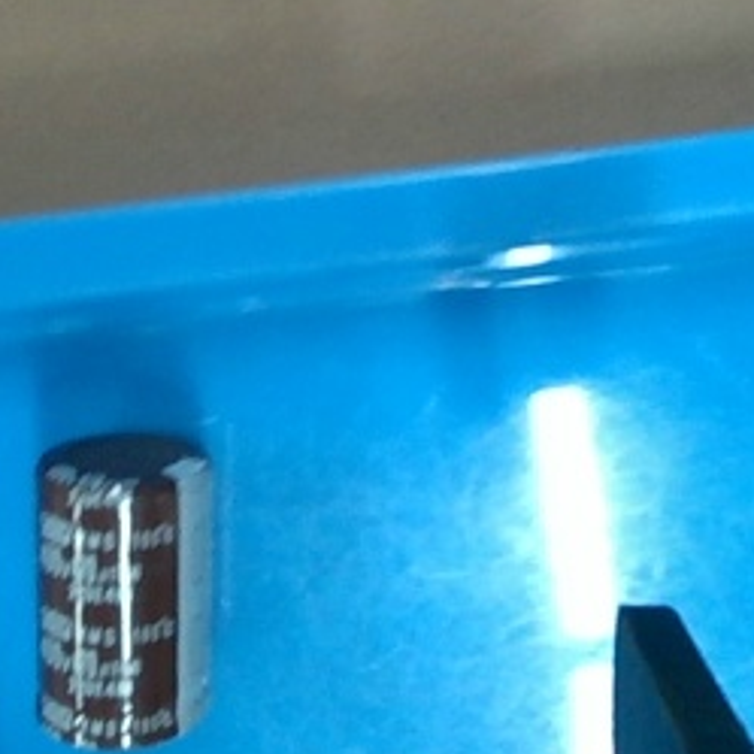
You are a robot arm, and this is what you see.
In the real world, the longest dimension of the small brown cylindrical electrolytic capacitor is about 51 millimeters.
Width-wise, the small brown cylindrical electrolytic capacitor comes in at 28 millimeters.
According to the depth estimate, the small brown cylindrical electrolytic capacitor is 188 millimeters from the camera.
